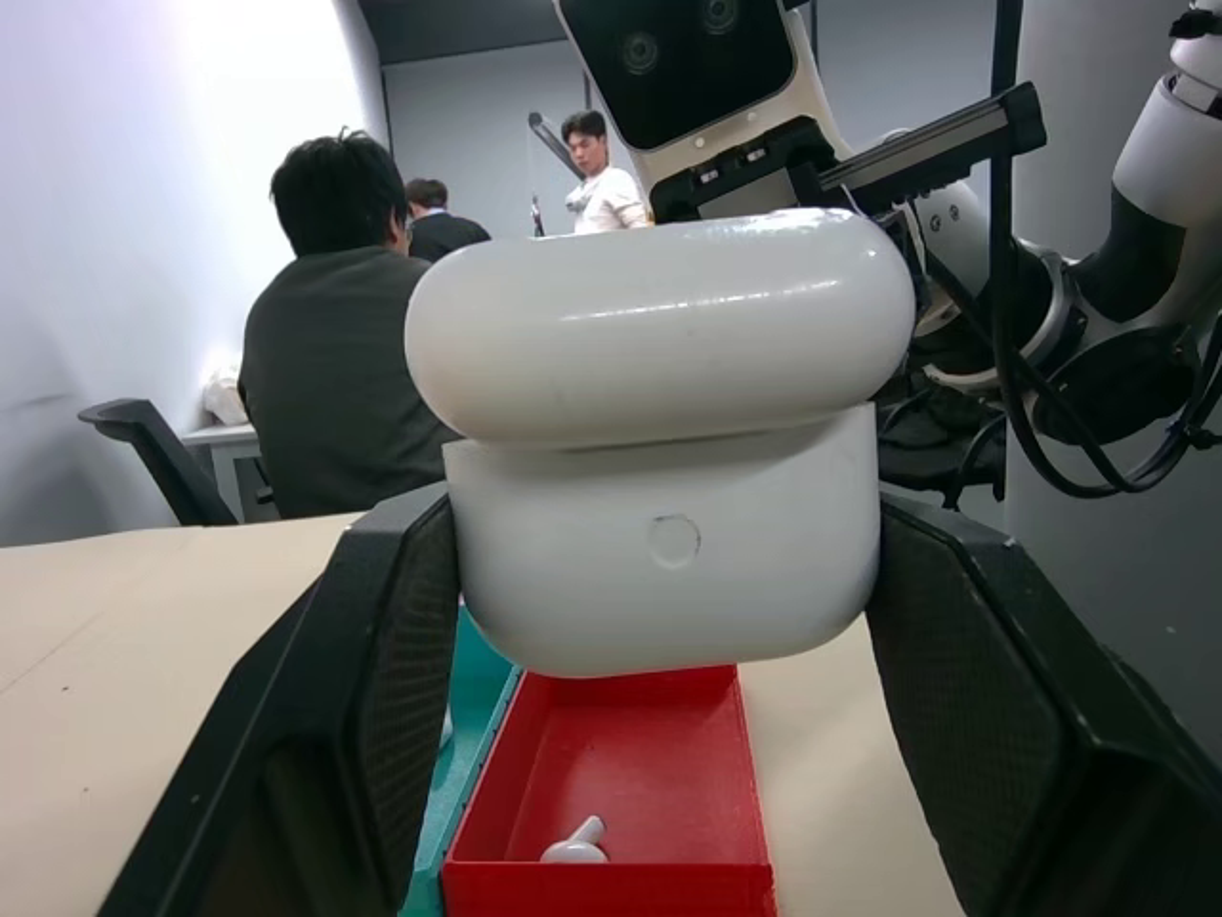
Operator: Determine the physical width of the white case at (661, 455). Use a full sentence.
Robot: Side to side, the width of the white case at (661, 455) is about 5.1 centimetres.
